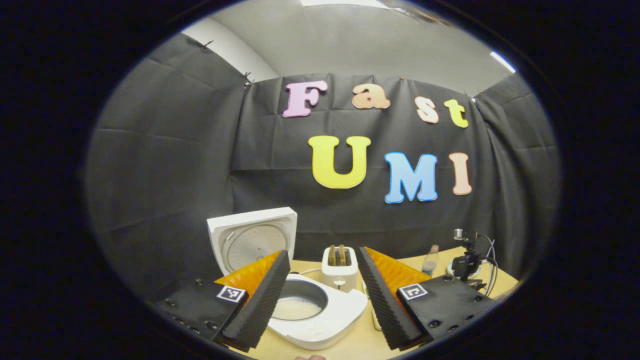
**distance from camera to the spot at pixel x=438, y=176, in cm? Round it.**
That's 79 cm.

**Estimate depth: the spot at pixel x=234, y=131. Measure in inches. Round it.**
Approximately 37 in.

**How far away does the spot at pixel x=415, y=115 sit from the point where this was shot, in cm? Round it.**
82 cm, roughly.

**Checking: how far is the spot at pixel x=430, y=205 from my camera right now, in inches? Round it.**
Somewhere near 31 in.

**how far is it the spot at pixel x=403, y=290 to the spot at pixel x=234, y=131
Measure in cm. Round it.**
Approximately 118 cm.

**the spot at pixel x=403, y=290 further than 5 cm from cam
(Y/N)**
Y

